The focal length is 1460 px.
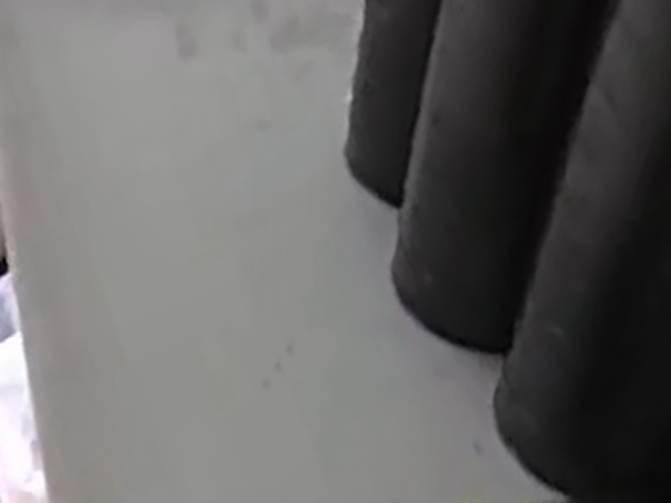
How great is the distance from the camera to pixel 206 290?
0.486 metres

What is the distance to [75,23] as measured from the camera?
1.925 ft

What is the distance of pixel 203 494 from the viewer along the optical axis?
41.9cm

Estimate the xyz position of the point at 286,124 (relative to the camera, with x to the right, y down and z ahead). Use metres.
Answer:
(-0.018, -0.048, 0.548)

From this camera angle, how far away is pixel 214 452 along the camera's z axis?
0.433m

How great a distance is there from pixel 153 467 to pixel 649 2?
0.192 m

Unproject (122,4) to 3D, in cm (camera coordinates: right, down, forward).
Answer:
(-8.7, -10.1, 59.7)

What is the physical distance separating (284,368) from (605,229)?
0.117m

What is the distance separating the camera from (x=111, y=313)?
47.5 cm

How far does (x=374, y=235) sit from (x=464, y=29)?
10.8cm

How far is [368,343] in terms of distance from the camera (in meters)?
0.475

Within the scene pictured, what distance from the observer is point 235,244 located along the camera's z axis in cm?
50.4

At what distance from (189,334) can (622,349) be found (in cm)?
14.1

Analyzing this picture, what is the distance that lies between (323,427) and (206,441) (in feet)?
0.118

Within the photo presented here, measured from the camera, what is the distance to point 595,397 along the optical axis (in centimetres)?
42.3

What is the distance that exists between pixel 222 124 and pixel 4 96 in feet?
0.275

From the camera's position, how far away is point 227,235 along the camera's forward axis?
1.666 ft

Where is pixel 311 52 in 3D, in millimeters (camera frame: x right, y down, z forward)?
(-10, -79, 583)
